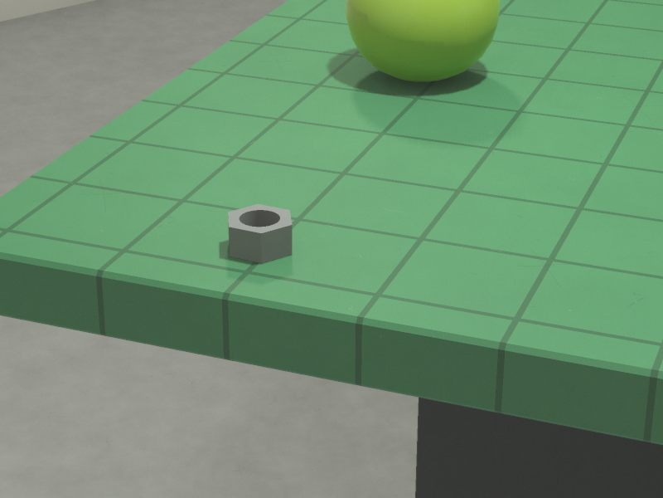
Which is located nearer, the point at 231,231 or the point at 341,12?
the point at 231,231

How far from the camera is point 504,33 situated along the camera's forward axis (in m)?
0.90

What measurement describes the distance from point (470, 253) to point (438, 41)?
0.19m

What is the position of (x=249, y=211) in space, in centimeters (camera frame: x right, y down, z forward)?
(-3.4, -1.6, 62.5)

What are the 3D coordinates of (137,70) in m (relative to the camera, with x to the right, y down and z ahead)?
(-0.389, -0.356, 3.020)

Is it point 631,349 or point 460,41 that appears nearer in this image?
point 631,349

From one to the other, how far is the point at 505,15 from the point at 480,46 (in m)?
0.15

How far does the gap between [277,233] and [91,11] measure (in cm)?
288.4

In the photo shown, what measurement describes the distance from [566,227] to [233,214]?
143 millimetres

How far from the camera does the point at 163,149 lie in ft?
2.38

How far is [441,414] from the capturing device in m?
1.47

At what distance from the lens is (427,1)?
2.517 feet

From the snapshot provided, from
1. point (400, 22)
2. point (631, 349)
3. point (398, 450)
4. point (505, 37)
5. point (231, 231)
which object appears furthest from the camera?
point (398, 450)

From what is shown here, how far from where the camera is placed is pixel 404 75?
796mm

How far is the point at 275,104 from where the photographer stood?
78.1cm

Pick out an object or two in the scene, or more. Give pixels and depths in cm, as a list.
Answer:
- nut (259, 233): 60.5 cm

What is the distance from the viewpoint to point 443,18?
30.30 inches

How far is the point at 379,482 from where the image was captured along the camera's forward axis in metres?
1.71
